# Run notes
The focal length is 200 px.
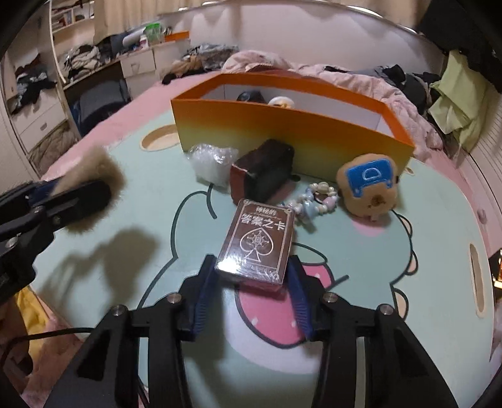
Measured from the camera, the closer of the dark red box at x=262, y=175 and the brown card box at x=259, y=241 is the brown card box.
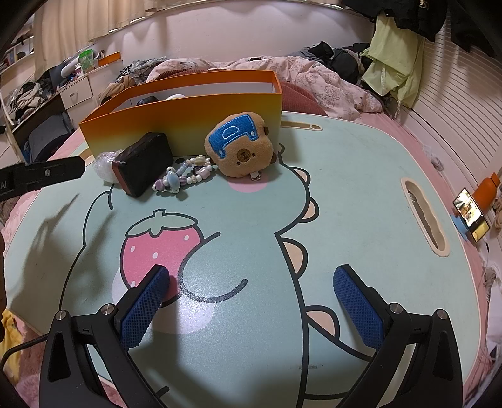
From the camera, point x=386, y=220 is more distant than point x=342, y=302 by 4.6 cm.
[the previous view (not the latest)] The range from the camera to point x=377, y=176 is 12.1 cm.
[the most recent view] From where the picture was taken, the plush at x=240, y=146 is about 14.4 cm away.
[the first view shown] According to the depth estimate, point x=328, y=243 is 13.2 cm from the camera.
